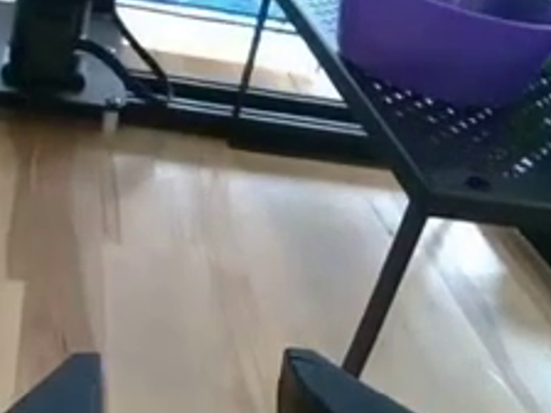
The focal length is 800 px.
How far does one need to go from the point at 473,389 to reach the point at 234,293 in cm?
13.6

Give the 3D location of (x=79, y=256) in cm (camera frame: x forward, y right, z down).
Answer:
(45.1, -11.3, 2.9)

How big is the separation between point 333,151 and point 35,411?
595mm

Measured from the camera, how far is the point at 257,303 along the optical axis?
0.46 meters

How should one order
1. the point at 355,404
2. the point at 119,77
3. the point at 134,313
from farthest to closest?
1. the point at 119,77
2. the point at 134,313
3. the point at 355,404

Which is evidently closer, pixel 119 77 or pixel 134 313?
pixel 134 313

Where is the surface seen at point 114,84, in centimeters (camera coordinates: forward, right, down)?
(61.9, -12.7, -9.5)

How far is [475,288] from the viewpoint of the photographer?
0.54 meters

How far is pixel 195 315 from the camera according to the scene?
0.43m

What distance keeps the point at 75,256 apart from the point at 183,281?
0.210 feet

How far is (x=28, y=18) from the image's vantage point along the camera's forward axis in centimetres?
57.0

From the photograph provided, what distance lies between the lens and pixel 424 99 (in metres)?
0.41

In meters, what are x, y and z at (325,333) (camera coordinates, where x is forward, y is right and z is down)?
(0.456, 0.026, 0.071)

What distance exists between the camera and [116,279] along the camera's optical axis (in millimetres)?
444

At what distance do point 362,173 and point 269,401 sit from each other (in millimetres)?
300

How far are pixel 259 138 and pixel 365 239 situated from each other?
13.6cm

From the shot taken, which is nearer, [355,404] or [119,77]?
[355,404]

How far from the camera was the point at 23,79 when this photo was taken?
58.7 centimetres

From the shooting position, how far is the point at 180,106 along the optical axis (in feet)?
2.07

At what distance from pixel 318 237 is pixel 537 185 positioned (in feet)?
0.70

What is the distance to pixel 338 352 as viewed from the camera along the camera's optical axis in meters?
0.44

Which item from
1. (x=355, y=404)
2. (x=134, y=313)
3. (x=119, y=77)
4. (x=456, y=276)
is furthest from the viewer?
(x=119, y=77)

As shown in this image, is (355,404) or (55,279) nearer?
(355,404)
